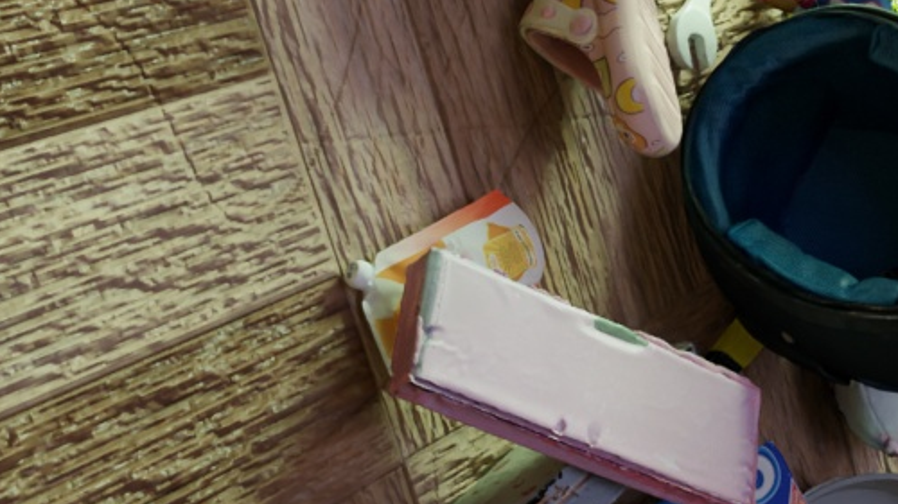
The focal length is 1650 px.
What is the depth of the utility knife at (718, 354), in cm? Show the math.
Edge pixels: (646, 332), (757, 447)
Actual span across the line of sight ≈ 10.9 cm
Apparent span = √((757 − 646)² + (447 − 332)²) = 160 px
Distance = focal length × actual span / apparent span = 1650 × 10.9 / 160 = 112.4 cm
